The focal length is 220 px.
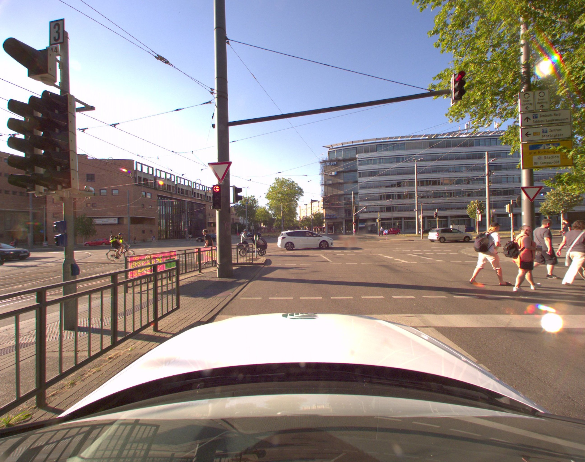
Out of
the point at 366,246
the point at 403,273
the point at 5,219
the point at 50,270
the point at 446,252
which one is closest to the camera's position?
the point at 403,273

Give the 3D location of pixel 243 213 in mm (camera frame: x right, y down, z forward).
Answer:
(-17239, -4989, 70548)

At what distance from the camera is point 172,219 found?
64.6 meters

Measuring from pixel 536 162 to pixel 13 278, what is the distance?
2319cm

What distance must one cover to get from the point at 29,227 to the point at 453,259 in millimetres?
72034

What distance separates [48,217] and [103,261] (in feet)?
190

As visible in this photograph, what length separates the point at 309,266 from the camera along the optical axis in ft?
30.6

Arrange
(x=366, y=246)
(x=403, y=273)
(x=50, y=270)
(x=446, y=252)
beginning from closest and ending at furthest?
(x=403, y=273), (x=50, y=270), (x=446, y=252), (x=366, y=246)

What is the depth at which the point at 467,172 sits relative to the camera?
57.2 meters

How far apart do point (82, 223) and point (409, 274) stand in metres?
63.1

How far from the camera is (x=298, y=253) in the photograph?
48.4ft

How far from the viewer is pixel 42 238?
55580mm

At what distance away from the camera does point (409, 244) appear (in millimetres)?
20266

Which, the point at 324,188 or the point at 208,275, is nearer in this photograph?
the point at 208,275

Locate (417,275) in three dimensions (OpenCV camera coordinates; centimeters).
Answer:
(400, 150, 727)

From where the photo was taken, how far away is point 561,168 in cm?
1225

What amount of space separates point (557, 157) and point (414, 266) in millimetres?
8552

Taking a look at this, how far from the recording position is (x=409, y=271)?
8.05 m

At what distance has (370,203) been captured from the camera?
5945cm

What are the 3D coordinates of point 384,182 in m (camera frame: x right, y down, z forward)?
(23.50, -12.64, 58.87)

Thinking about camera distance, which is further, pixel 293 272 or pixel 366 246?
pixel 366 246

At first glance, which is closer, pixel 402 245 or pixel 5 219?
pixel 402 245

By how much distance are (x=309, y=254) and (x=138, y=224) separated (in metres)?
62.9
